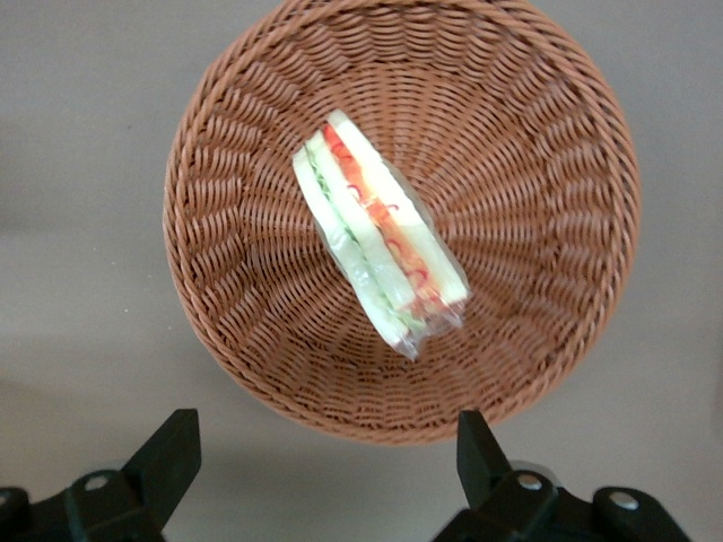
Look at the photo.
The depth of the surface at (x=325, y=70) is 0.282 m.
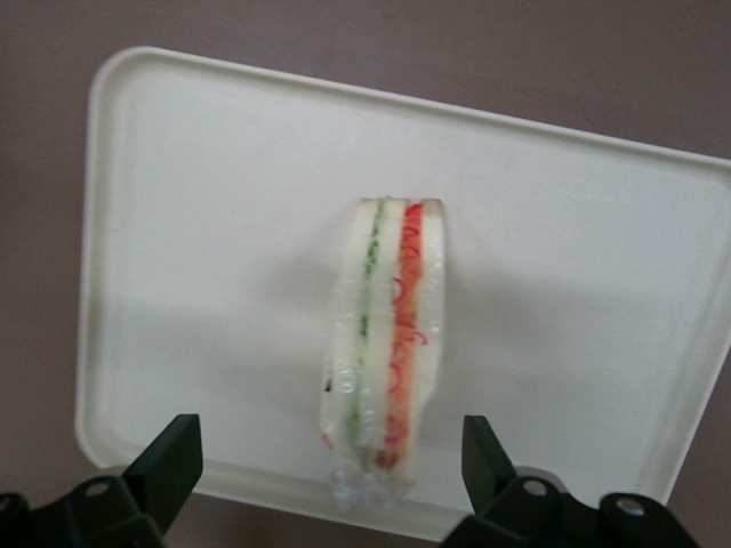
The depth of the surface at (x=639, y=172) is 0.245 m.
